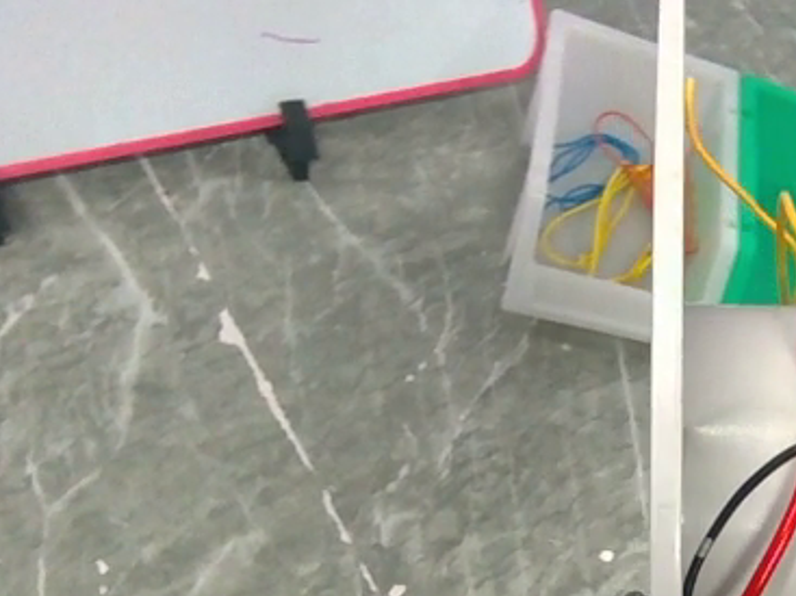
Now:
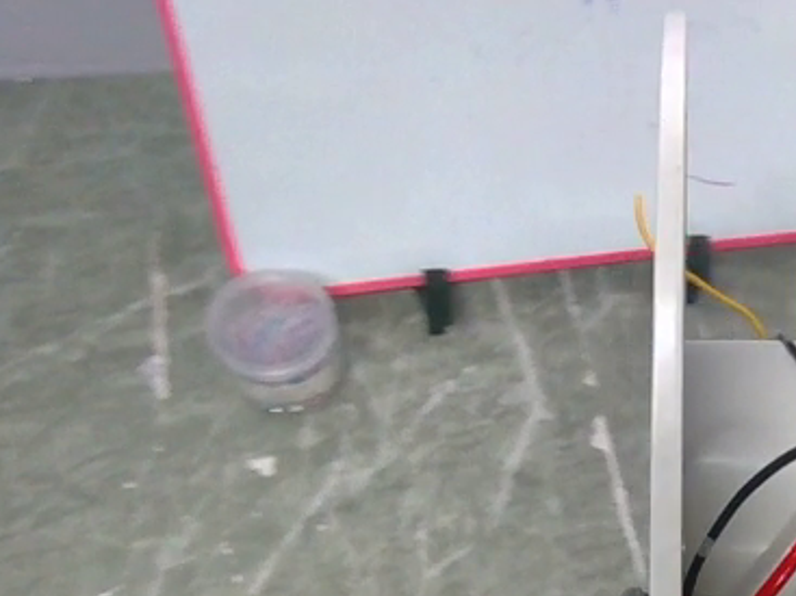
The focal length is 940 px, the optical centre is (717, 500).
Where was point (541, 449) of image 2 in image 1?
[161, 355]
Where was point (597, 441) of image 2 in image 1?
[226, 335]
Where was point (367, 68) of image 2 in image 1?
out of view
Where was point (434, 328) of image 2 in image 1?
out of view
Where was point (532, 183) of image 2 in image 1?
[72, 53]
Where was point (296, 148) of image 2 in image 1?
out of view
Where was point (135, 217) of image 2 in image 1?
out of view
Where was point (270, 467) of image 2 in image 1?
out of view
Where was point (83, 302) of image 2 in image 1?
out of view
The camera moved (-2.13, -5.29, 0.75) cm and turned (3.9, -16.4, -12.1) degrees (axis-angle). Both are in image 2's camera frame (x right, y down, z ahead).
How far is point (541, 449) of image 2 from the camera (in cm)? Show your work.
In image 1: (161, 355)
Lens distortion: small
Corrected for the turn = (161, 355) rotated by (-3.9, 16.4, 12.1) degrees = (511, 358)
Disparity in y = 358 - 449 = -91 px
Pixels from centre = 358 - 500 = -142 px
Depth = (focal length · move down - pixels from centre · move ahead) / disparity = (940 · (-5.29) - (-142) · 0.75) / (-91) = (-4972.6 - (-106.5)) / (-91) = -4866.1 / (-91) = 53.5 cm
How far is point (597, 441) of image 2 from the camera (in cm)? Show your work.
In image 1: (226, 335)
Lens distortion: small
Corrected for the turn = (226, 335) rotated by (-3.9, 16.4, 12.1) degrees = (566, 350)
Disparity in y = 350 - 441 = -91 px
Pixels from centre = 350 - 500 = -150 px
Depth = (focal length · move down - pixels from centre · move ahead) / disparity = (940 · (-5.29) - (-150) · 0.75) / (-91) = (-4972.6 - (-112.5)) / (-91) = -4860.1 / (-91) = 53.4 cm
